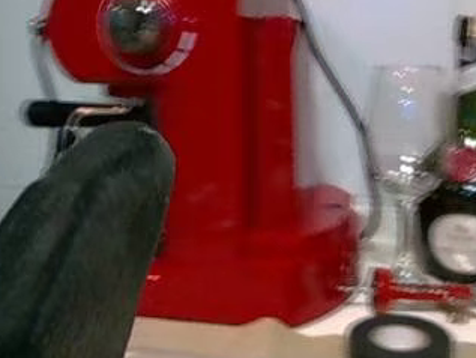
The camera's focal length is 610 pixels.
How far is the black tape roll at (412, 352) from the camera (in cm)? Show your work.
Physical span ≈ 6.6 cm
Edges: (349, 352), (451, 352)
Span in pixels = 451 − 349 = 102 px
Distance from the camera = focal length × physical span / span in pixels = 610 × 6.6 / 102 = 39.5 cm
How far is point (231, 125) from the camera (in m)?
0.460
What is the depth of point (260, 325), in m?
0.452
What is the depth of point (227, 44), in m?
0.456
